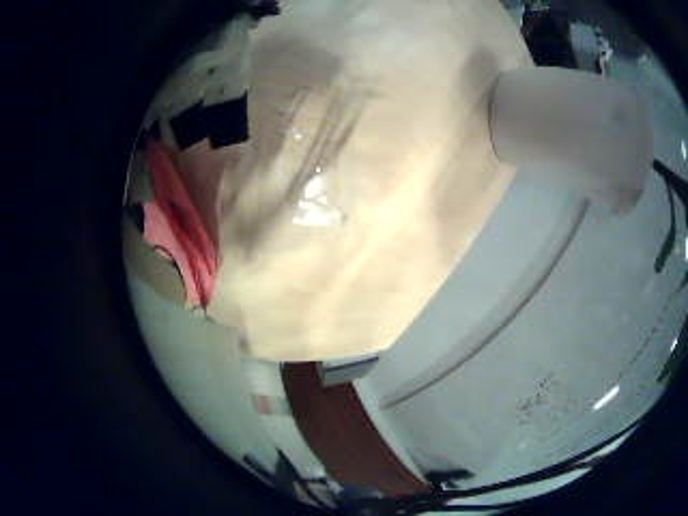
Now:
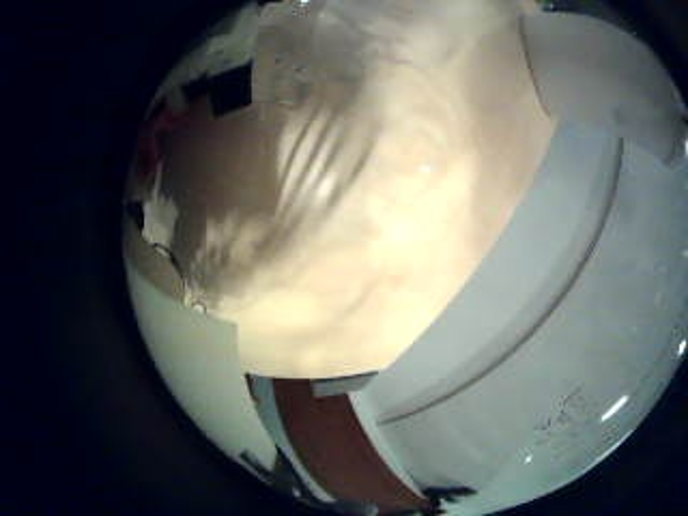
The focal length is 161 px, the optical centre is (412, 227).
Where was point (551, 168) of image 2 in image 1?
[530, 179]
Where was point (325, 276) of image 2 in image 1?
[356, 291]
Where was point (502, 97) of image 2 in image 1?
[459, 178]
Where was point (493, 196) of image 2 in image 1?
[454, 235]
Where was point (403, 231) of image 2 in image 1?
[396, 265]
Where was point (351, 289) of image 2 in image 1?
[369, 296]
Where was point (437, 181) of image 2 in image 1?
[414, 240]
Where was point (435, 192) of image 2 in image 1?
[413, 245]
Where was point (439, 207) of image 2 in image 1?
[416, 251]
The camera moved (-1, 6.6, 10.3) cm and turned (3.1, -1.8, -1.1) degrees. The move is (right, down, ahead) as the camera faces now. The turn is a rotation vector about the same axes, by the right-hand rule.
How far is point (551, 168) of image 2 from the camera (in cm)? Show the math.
In image 1: (530, 179)
Lens distortion: too large to triangulate
Depth ≈ 50.4 cm
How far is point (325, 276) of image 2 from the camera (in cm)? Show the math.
In image 1: (356, 291)
Lens distortion: too large to triangulate
Depth ≈ 11.1 cm
